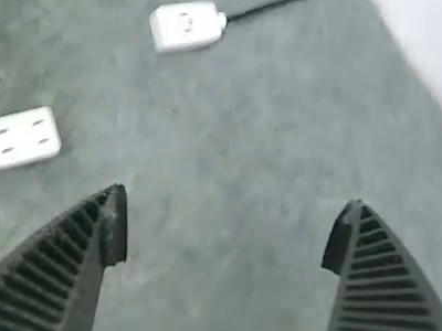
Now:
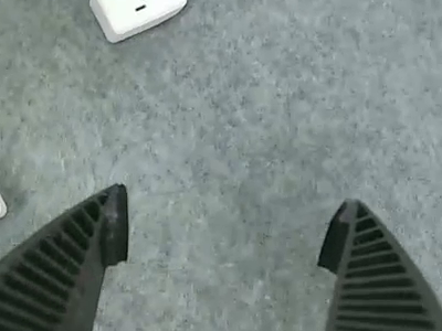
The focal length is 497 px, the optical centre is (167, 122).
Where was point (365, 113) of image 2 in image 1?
[333, 153]
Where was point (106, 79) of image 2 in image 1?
[148, 78]
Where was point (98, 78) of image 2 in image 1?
[142, 76]
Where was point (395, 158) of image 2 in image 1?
[350, 194]
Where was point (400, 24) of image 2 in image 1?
[373, 94]
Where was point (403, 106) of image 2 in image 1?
[364, 156]
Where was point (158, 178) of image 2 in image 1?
[171, 160]
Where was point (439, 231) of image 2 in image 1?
hidden
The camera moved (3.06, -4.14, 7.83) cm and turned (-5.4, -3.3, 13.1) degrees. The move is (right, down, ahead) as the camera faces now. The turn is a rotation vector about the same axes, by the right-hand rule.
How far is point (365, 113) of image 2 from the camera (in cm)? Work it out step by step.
In image 1: (333, 153)
Lens distortion: small
Corrected for the turn = (333, 153) rotated by (5.4, 3.3, -13.1) degrees = (363, 64)
Parallax in y = 64 - 113 = -49 px
Pixels from centre = 64 - 122 = -58 px
Depth = (focal length * move down - pixels from centre * move ahead) / parallax = (497 * (-4.14) - (-58) * 7.83) / (-49) = (-2057.58 - (-454.14)) / (-49) = -1603.44 / (-49) = 32.7 cm
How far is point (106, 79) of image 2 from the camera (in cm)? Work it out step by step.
In image 1: (148, 78)
Lens distortion: small
Corrected for the turn = (148, 78) rotated by (5.4, 3.3, -13.1) degrees = (161, 33)
Parallax in x = 161 - 106 = 55 px
Pixels from centre = 161 - 167 = -6 px
Depth = (focal length * move right - pixels from centre * move ahead) / parallax = (497 * 3.06 - (-6) * 7.83) / 55 = (1520.82 - (-46.98)) / 55 = 1567.8 / 55 = 28.5 cm
